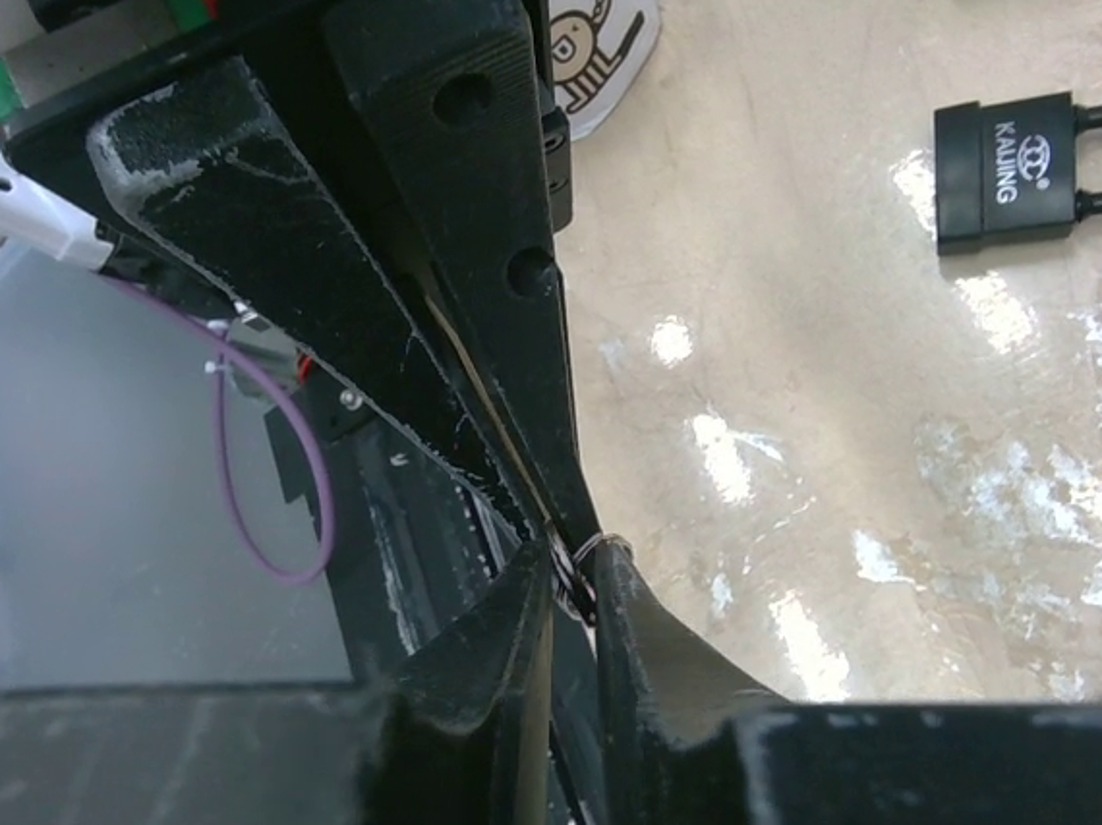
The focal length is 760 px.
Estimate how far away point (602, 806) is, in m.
0.365
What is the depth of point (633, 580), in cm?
11.7
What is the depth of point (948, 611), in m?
0.302
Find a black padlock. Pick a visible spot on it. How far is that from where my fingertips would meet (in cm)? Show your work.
Where the fingertips would meet: pixel (574, 553), depth ≈ 14.9 cm
Black padlock: pixel (1006, 159), depth ≈ 28.5 cm
Ahead = object depth - fingertip depth = 28.5 - 14.9 = 13.6 cm
Right of the fingertips ≈ 16.2 cm
Down from the fingertips ≈ -13.3 cm
Distance = √(ahead² + right² + down²) = √(13.6² + 16.2² + (-13.3)²) = 25.0 cm
